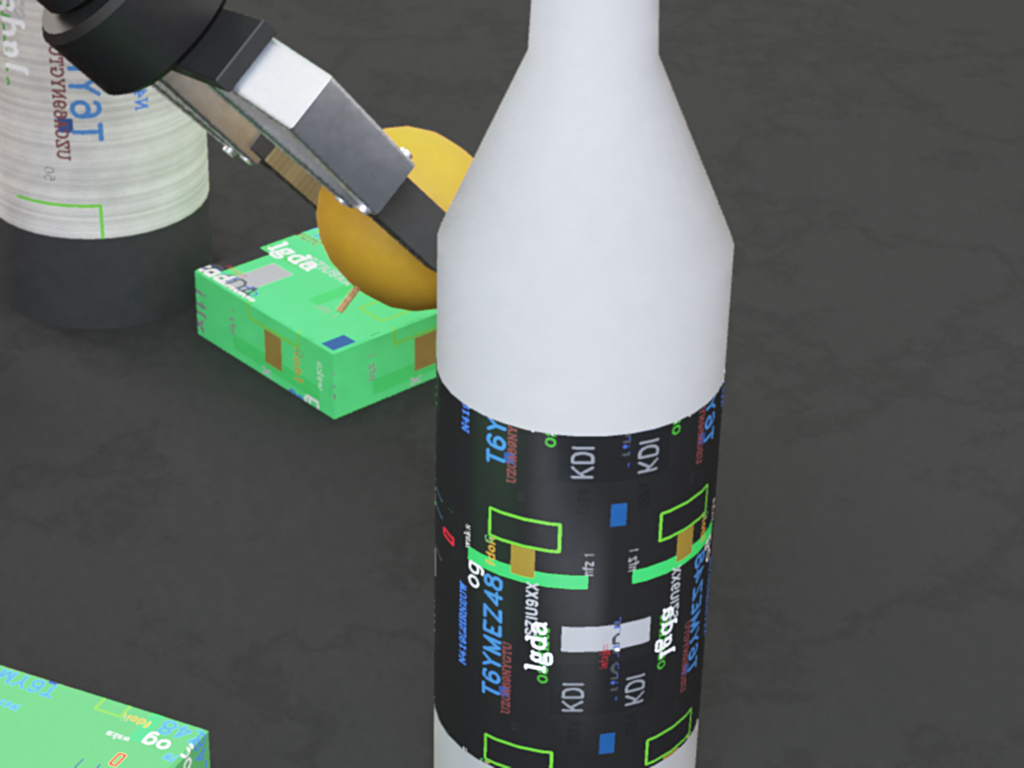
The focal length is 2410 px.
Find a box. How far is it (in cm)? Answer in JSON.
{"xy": [306, 331], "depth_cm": 89.9}
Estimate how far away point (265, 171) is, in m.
1.09
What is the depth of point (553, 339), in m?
0.59
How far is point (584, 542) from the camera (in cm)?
61.7
